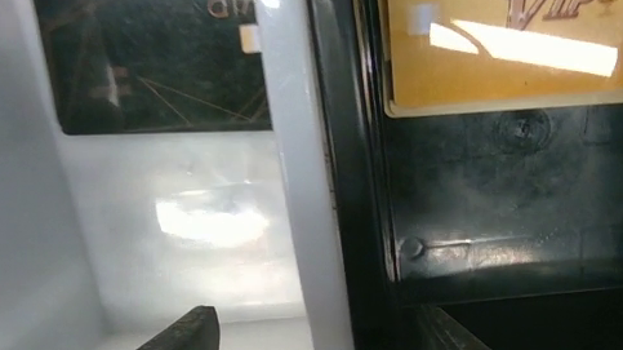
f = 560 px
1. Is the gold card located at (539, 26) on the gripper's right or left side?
Right for the gold card located at (539, 26).
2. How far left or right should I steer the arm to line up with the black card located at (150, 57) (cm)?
Maybe 5.8 cm left.
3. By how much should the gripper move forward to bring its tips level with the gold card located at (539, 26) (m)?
0.078 m.
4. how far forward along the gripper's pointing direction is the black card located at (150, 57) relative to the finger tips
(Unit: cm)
About 9.3 cm.
